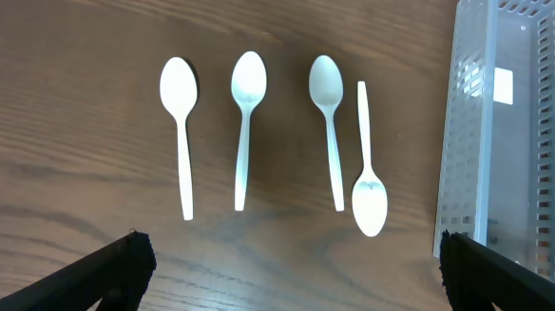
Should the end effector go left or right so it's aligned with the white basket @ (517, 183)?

right

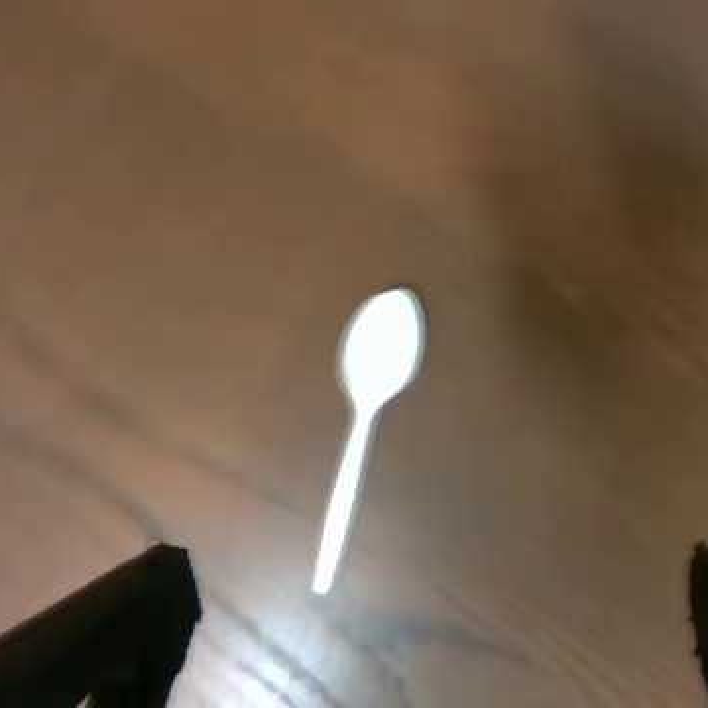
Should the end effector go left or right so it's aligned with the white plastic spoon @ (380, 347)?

left

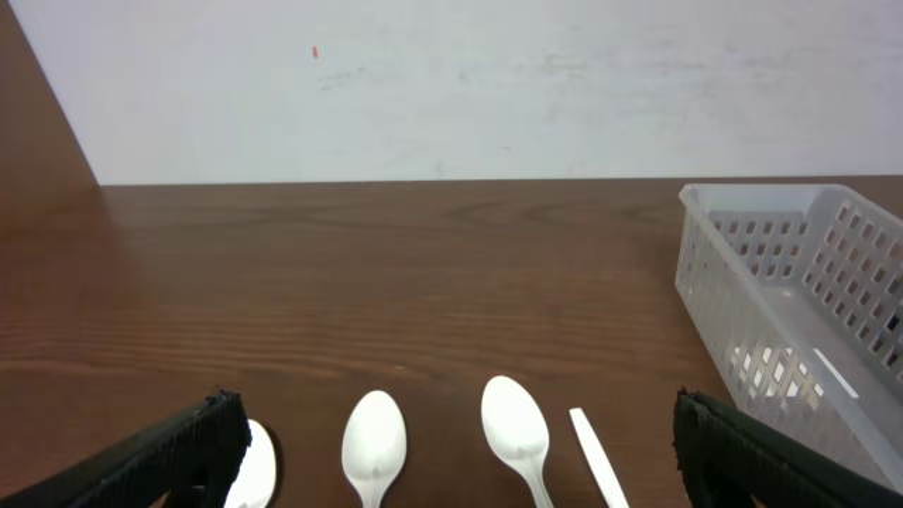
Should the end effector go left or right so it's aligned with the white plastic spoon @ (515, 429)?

right

